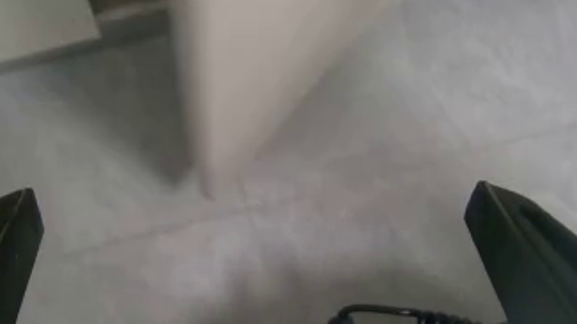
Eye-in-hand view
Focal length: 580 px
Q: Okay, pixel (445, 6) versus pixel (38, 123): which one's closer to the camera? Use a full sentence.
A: Of the two, pixel (445, 6) and pixel (38, 123), the one nearest the camera is pixel (38, 123).
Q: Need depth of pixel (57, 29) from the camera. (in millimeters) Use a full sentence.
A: The camera is separated from pixel (57, 29) by 528 millimetres.
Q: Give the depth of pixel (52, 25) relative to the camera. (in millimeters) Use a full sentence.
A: The camera is separated from pixel (52, 25) by 521 millimetres.
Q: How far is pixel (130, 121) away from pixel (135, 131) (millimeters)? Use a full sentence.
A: A string stretched from pixel (130, 121) to pixel (135, 131) would measure 15 millimetres.
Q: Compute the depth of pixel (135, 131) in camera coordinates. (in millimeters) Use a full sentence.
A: Measured from the camera, pixel (135, 131) is 719 millimetres away.
